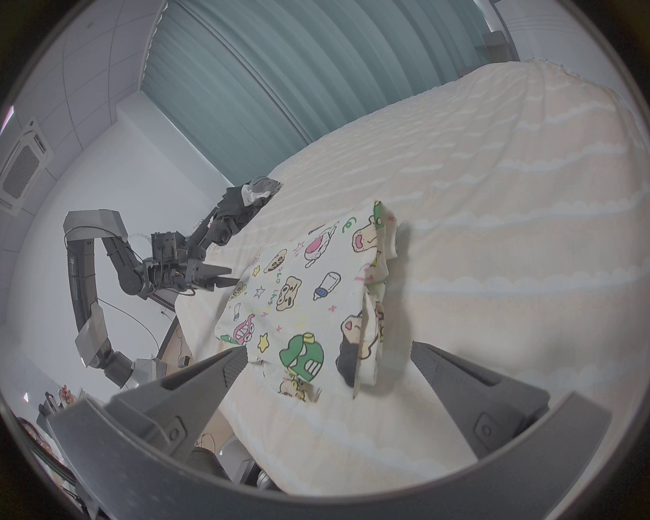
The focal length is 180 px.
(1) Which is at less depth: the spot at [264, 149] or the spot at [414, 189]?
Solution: spot at [414, 189]
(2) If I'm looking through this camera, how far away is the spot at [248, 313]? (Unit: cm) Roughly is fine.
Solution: 24
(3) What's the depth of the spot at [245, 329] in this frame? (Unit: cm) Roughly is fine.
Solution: 22
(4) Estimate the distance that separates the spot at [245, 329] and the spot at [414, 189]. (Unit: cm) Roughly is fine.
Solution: 33
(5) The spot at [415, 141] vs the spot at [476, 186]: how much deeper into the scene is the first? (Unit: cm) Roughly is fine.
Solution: 17
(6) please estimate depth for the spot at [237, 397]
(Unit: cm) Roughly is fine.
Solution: 20
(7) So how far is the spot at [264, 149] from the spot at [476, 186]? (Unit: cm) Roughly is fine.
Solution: 219
